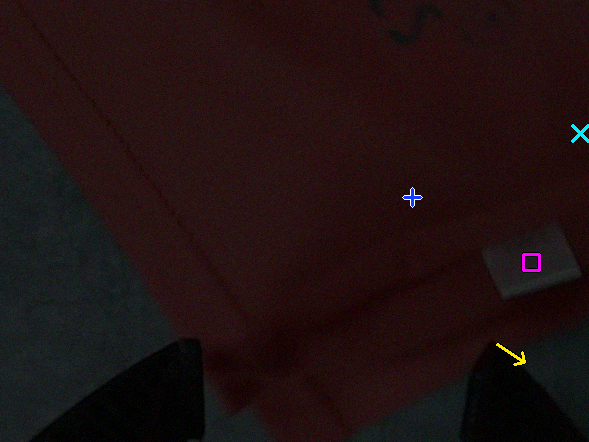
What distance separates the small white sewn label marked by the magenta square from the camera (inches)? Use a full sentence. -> Measured from the camera, the small white sewn label marked by the magenta square is 6.0 inches away.
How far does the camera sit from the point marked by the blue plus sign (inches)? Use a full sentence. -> By my estimate, the point marked by the blue plus sign is 6.0 inches from the camera.
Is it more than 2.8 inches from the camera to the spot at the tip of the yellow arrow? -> yes
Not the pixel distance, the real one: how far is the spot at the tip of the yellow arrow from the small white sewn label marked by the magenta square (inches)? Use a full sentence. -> As the crow flies, the spot at the tip of the yellow arrow to the small white sewn label marked by the magenta square is 1.2 inches.
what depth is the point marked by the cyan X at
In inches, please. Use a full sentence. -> The camera sees the point marked by the cyan X at a depth of 6.2 inches.
